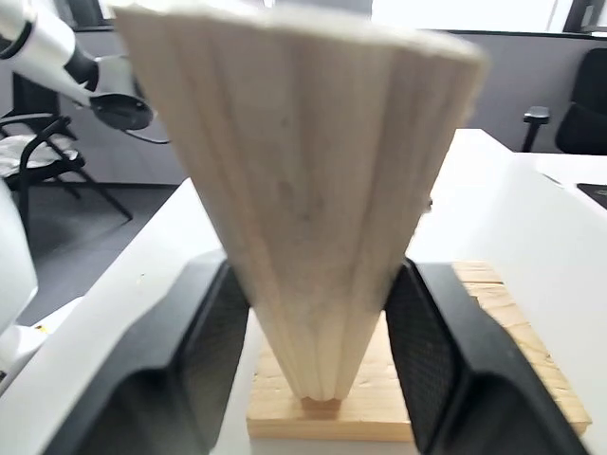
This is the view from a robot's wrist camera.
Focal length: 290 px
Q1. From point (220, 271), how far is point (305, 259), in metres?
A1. roughly 0.021m

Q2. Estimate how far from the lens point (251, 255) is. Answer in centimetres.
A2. roughly 6.6cm

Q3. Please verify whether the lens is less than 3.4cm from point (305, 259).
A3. no

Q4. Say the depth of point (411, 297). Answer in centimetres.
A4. roughly 6.8cm

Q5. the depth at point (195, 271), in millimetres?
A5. roughly 68mm

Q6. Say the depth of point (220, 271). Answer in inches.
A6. roughly 2.7in

